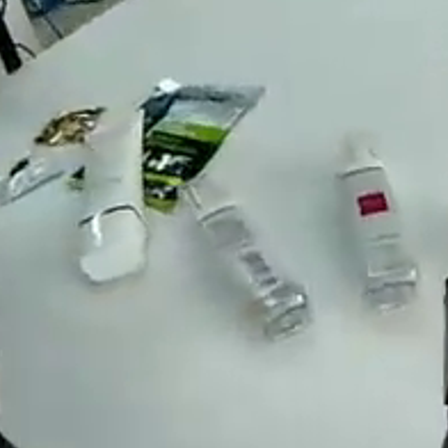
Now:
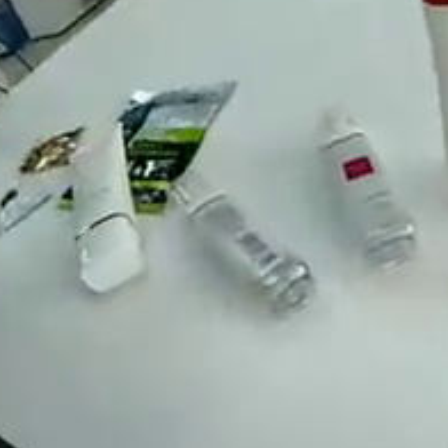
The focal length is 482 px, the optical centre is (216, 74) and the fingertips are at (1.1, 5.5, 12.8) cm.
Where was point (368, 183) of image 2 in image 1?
[380, 221]
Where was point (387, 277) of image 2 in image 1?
[384, 319]
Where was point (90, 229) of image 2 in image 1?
[96, 217]
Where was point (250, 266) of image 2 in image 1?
[251, 285]
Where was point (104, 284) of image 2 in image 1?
[102, 274]
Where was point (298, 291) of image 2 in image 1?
[293, 318]
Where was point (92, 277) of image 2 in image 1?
[92, 266]
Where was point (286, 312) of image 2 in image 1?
[278, 336]
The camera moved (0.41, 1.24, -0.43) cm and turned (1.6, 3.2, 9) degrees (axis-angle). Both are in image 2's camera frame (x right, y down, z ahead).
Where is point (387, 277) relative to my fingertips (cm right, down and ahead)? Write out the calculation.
Same point in image 1: (384, 319)
Lens distortion: too large to triangulate
Estimated depth ≈ 21.0 cm
Right of the camera ≈ 8.3 cm
Down from the camera ≈ 10.0 cm
From the fingertips = (right, down, depth) - fingertips = (8.3, 10.0, 21.0) - (1.1, 5.5, 12.8) = (7.2, 4.5, 8.2) cm
Between the fingers? no
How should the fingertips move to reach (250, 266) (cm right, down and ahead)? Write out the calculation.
Same point in image 1: (251, 285)
Lens distortion: too large to triangulate
Estimated depth ≈ 22.0 cm
Right of the camera ≈ 1.6 cm
Down from the camera ≈ 9.3 cm
From the fingertips = (right, down, depth) - fingertips = (1.6, 9.3, 22.0) - (1.1, 5.5, 12.8) = (0.5, 3.8, 9.2) cm
Between the fingers? no
